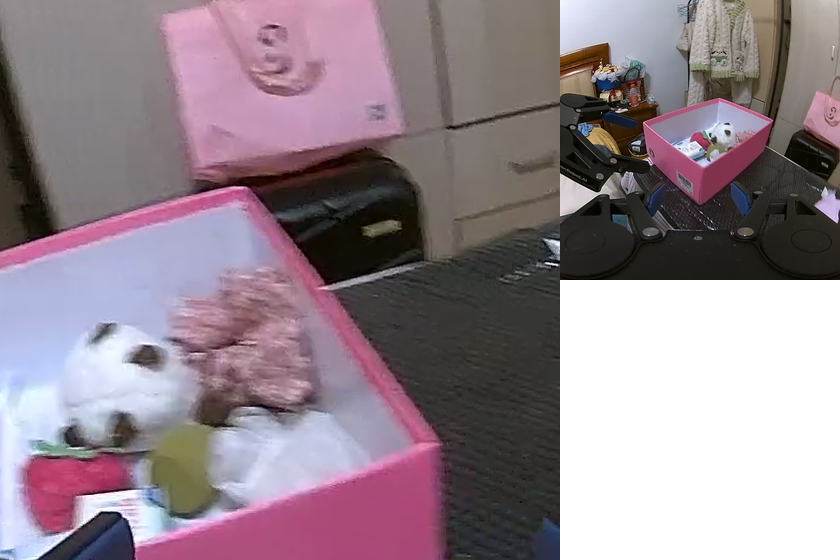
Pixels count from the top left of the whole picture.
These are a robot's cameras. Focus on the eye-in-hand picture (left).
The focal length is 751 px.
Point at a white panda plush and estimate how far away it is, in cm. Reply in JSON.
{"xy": [120, 380], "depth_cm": 39.7}
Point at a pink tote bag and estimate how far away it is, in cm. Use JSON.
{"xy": [285, 73], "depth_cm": 103.5}
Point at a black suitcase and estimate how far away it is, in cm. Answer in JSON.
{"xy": [346, 215], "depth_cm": 105.8}
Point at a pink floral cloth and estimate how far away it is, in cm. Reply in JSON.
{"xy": [244, 335], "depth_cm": 42.4}
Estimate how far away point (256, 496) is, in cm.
34.9
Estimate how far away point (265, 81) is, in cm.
103.3
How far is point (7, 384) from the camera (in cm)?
47.8
